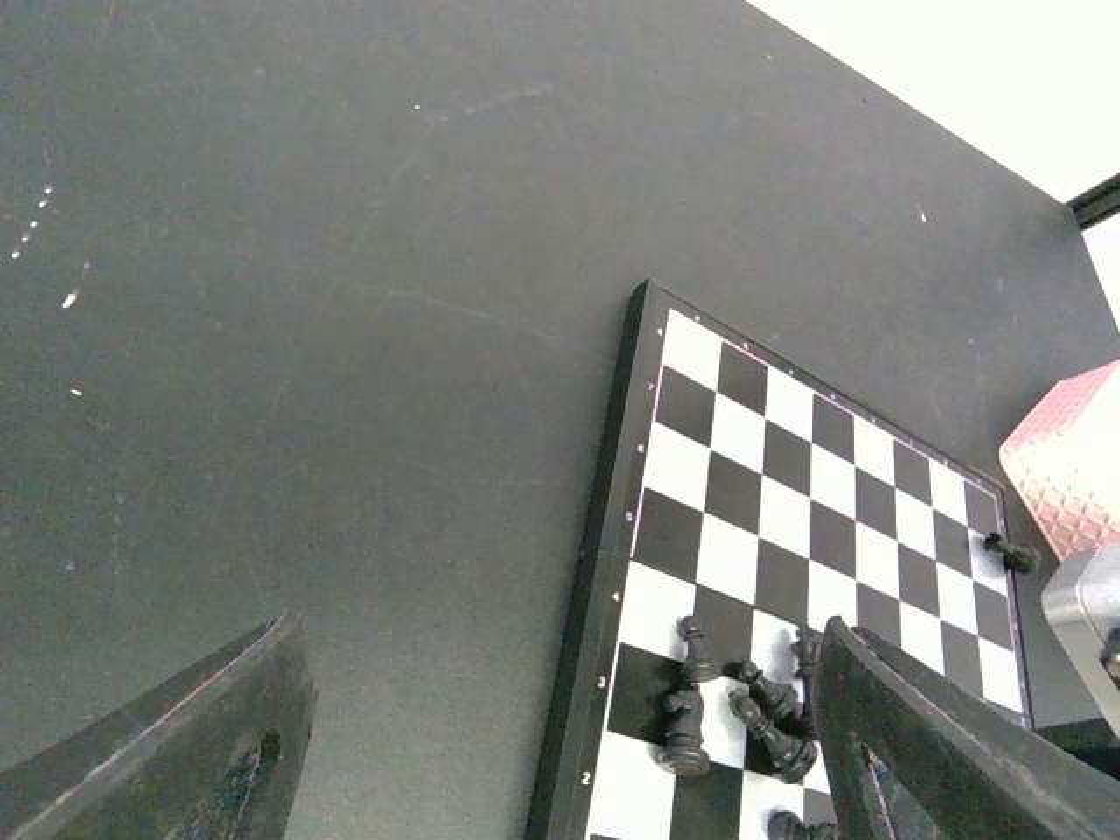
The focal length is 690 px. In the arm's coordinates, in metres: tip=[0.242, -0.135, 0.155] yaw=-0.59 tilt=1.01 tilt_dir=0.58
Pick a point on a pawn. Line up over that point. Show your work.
Pawn: at (791, 753)
Where the gripper would land: (320, 707)
Offset right in the picture ≈ 0.168 m
Offset up in the picture ≈ -0.012 m
Picture right, in the arm's axes = (cos(yaw), sin(yaw)) = (cos(-0.59), sin(-0.59)) = (0.831, -0.556)
Picture up, in the arm's axes = (-sin(yaw), cos(yaw)) = (0.556, 0.831)
Move = offset right × picture right + offset up × picture up = 0.168 × (0.831, -0.556) + (-0.012) × (0.556, 0.831) = (0.133, -0.103) m
New position = tip + move = (0.242, -0.135) + (0.133, -0.103) = (0.375, -0.238) m
Distance to move = √(0.133² + (-0.103)²) = 0.168 m
Lined up to begin with (within 0.02 m)? 0.168 ≥ 0.02, so no
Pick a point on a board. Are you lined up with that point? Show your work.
Board: at (760, 506)
Where the gripper would land: (320, 707)
Offset right in the picture ≈ 0.178 m
Offset up in the picture ≈ 0.092 m
Picture right, in the arm's axes = (cos(yaw), sin(yaw)) = (cos(-0.59), sin(-0.59)) = (0.831, -0.556)
Picture up, in the arm's axes = (-sin(yaw), cos(yaw)) = (0.556, 0.831)
Move = offset right × picture right + offset up × picture up = 0.178 × (0.831, -0.556) + 0.092 × (0.556, 0.831) = (0.199, -0.023) m
New position = tip + move = (0.242, -0.135) + (0.199, -0.023) = (0.441, -0.158) m
Distance to move = √(0.199² + (-0.023)²) = 0.200 m
Lined up (within 0.02 m)? 0.200 ≥ 0.02, so no
